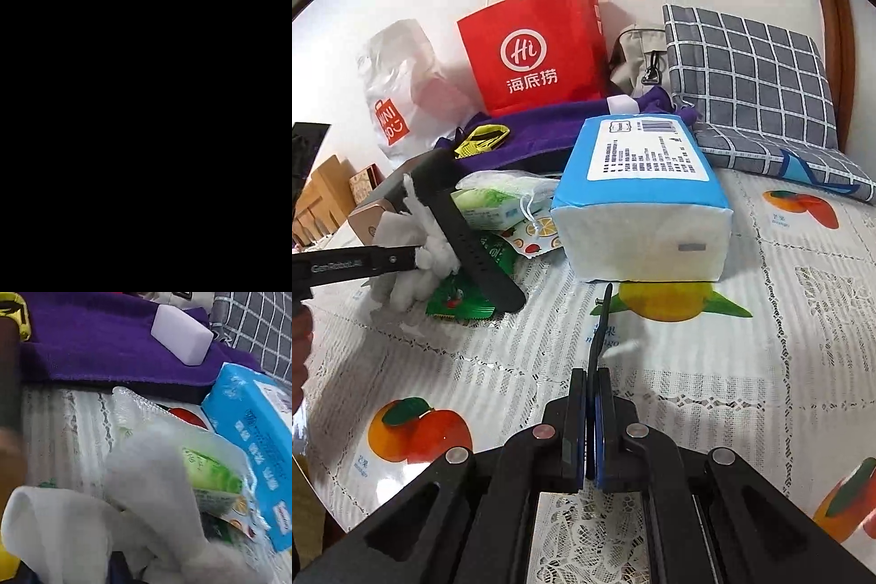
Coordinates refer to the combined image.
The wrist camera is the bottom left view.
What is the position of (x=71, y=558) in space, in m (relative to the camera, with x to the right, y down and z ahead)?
(-0.027, 0.046, 0.094)

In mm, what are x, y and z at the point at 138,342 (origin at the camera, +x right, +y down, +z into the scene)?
(-4, -117, 322)

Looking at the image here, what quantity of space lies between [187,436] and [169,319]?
0.726 feet

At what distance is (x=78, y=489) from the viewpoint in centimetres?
15.1

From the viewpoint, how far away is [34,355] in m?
0.178

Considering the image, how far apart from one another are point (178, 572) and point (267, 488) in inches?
4.46

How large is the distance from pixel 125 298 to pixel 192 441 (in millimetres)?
295

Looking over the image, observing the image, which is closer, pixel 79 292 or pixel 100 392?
pixel 100 392

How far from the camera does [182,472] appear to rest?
0.384 ft

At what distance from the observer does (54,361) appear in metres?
0.187

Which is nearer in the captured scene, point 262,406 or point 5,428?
point 5,428

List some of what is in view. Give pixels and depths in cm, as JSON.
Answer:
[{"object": "blue tissue pack", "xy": [279, 449], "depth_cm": 18.8}, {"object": "purple towel", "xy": [99, 339], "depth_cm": 28.8}, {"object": "white cotton glove", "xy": [73, 581], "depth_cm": 9.0}]

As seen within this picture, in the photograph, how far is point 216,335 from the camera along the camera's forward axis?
1.230 ft

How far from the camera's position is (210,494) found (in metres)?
0.147

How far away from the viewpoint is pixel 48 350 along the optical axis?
183 mm

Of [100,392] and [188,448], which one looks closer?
[188,448]

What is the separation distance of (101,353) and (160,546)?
0.148 metres

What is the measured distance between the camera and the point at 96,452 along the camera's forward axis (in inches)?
7.00
